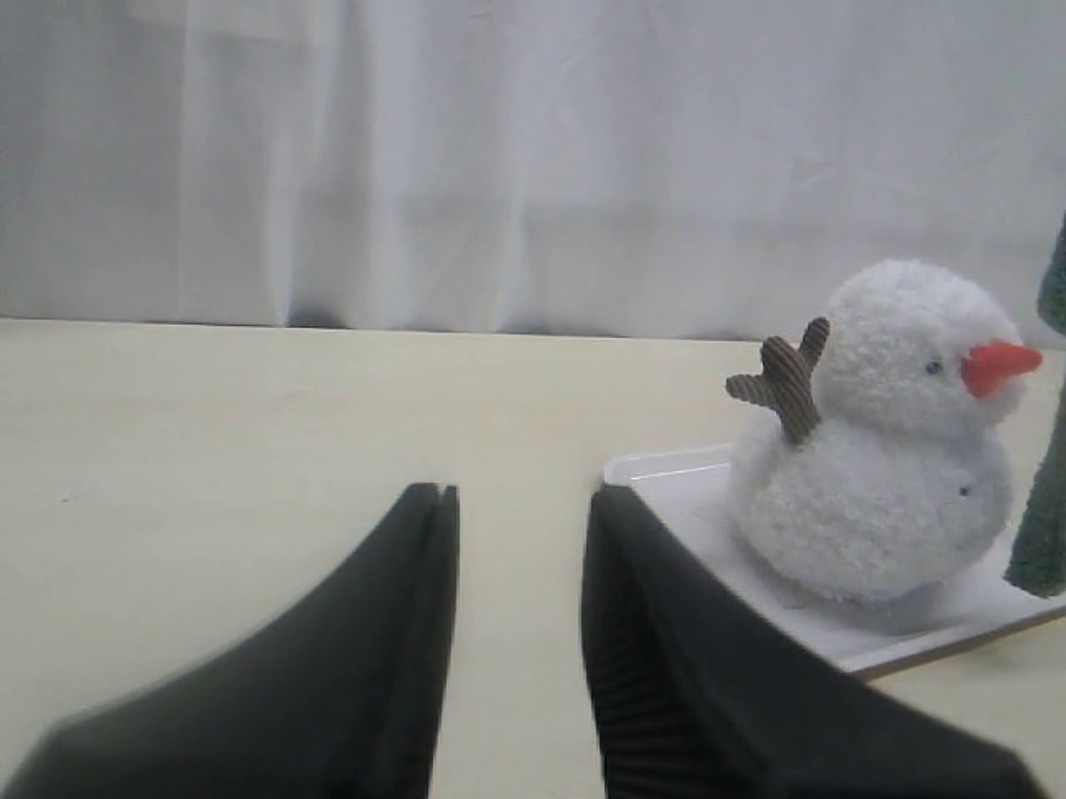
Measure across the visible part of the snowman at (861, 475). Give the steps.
True size ≈ 17.6 cm
Edges: (837, 597), (906, 261)
Size in the image = √((906 - 837)² + (597 - 261)²) = 343 px
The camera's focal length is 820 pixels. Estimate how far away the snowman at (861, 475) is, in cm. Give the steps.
Distance = focal length × true size / size in the image = 820 × 17.6 / 343 = 42.1 cm
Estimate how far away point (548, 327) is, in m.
0.767
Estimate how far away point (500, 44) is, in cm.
63.1
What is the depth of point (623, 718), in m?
0.090
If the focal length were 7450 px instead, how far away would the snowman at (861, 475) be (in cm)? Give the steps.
Distance = focal length × true size / size in the image = 7450 × 17.6 / 343 = 382.3 cm
